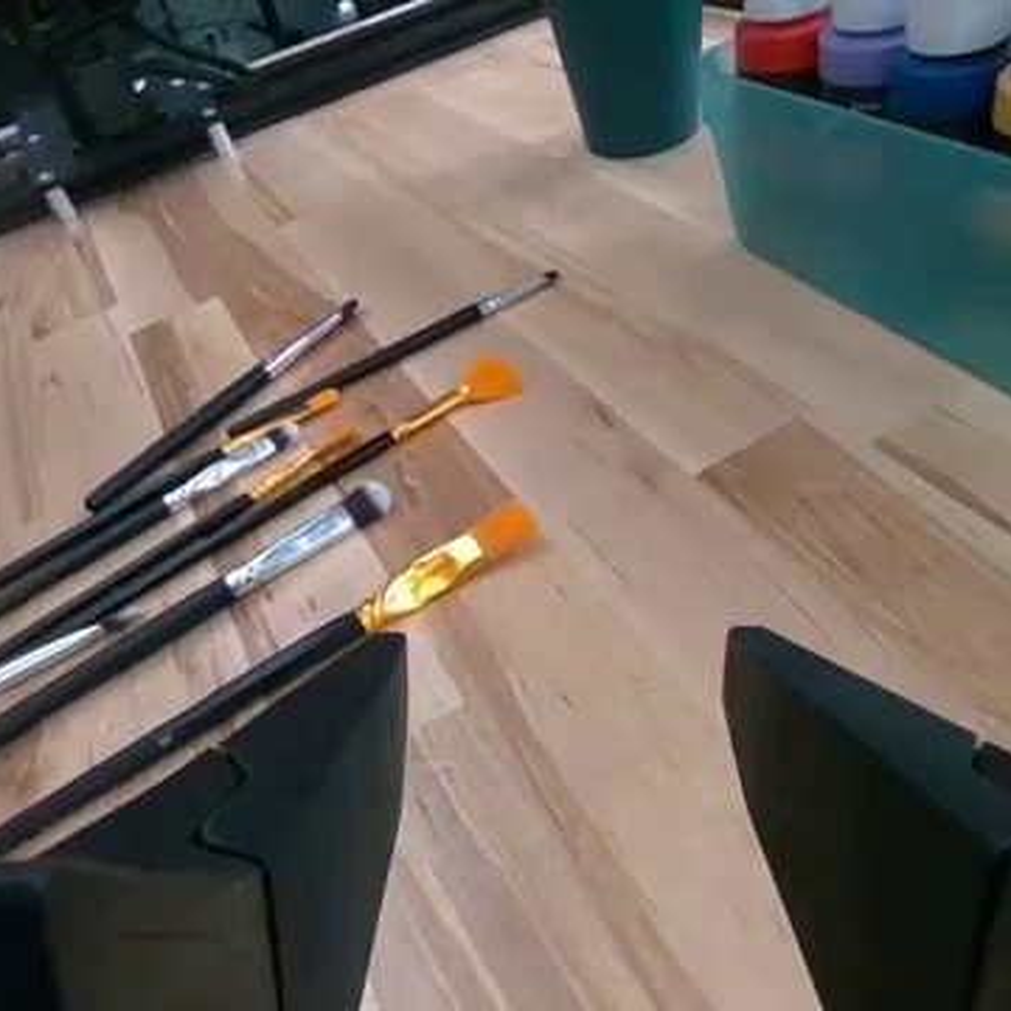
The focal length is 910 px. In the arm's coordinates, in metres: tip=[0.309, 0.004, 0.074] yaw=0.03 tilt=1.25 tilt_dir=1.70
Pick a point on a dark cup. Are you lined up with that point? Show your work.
Dark cup: at (630, 40)
Going straight down, the gripper lands at: (691, 966)
Gap right in the image ≈ 0.043 m, after correcting for the viewing angle (in raw pixels, the point is left of the landing spot)
Gap up in the image ≈ 0.358 m
Image right, in the arm's axes = (cos(yaw), sin(yaw)) = (cos(0.03), sin(0.03)) = (1.000, 0.030)
Image up, in the arm's axes = (-sin(yaw), cos(yaw)) = (-0.030, 1.000)
Move = gap right × image right + gap up × image up = 0.043 × (1.000, 0.030) + 0.358 × (-0.030, 1.000) = (0.032, 0.359) m
Target = tip + move = (0.309, 0.004) + (0.032, 0.359) = (0.341, 0.363) m
Length of the move = √(0.032² + 0.359²) = 0.360 m
Lined up (within 0.02 m)? 0.360 ≥ 0.02, so no
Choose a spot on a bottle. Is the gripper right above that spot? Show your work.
Bottle: at (762, 46)
Going straight down, the gripper lands at: (691, 966)
Gap right in the image ≈ 0.076 m
Gap up in the image ≈ 0.248 m
Image right, in the arm's axes = (cos(yaw), sin(yaw)) = (cos(0.03), sin(0.03)) = (1.000, 0.030)
Image up, in the arm's axes = (-sin(yaw), cos(yaw)) = (-0.030, 1.000)
Move = gap right × image right + gap up × image up = 0.076 × (1.000, 0.030) + 0.248 × (-0.030, 1.000) = (0.069, 0.250) m
Target = tip + move = (0.309, 0.004) + (0.069, 0.250) = (0.378, 0.254) m
Length of the move = √(0.069² + 0.250²) = 0.259 m
Lined up (within 0.02 m)? 0.259 ≥ 0.02, so no
